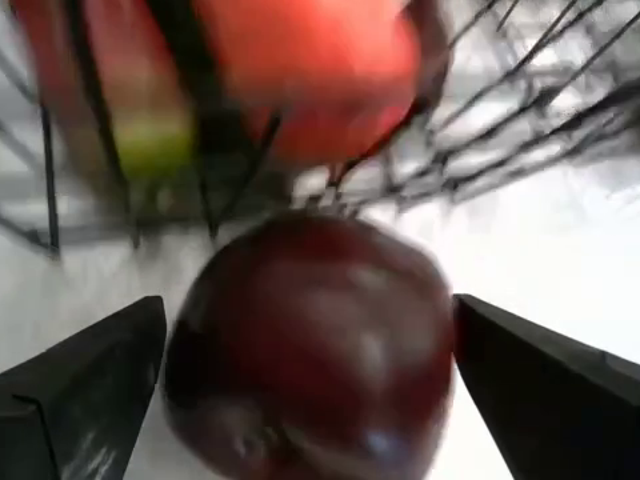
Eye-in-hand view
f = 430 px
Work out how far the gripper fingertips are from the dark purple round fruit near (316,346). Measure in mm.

24 mm.

